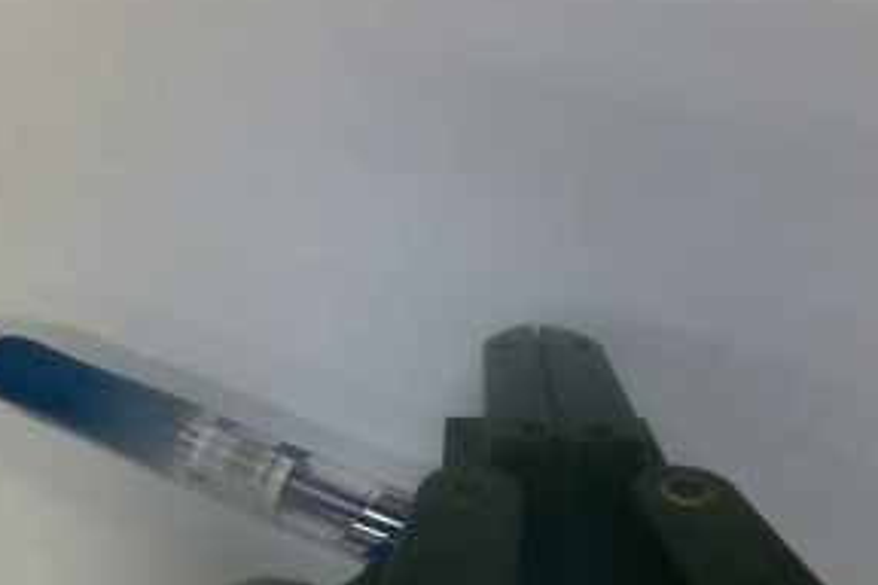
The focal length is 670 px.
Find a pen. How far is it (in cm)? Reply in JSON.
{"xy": [251, 470], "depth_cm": 10.4}
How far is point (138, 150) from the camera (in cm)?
13.4
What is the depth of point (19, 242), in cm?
13.0
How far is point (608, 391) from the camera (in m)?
0.082
